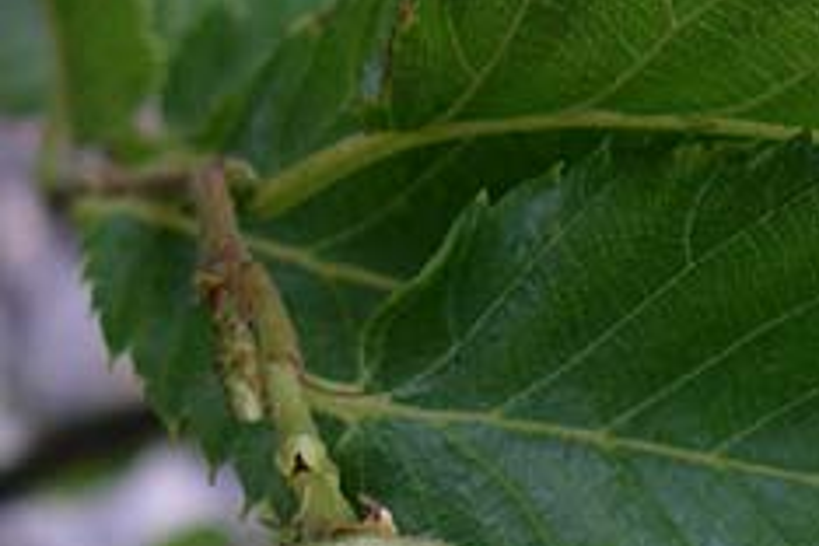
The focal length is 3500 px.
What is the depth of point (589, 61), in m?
0.21
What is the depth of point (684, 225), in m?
0.21
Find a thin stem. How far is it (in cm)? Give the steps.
Position in the image: (264, 355)
Opposite edges: (197, 173), (327, 530)
Span in the image = √((327 − 197)² + (530 − 173)²) = 380 px
True span ≈ 2.2 cm
Distance = focal length × true span / span in the image = 3500 × 2.2 / 380 = 20.3 cm
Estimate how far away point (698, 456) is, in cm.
21.1
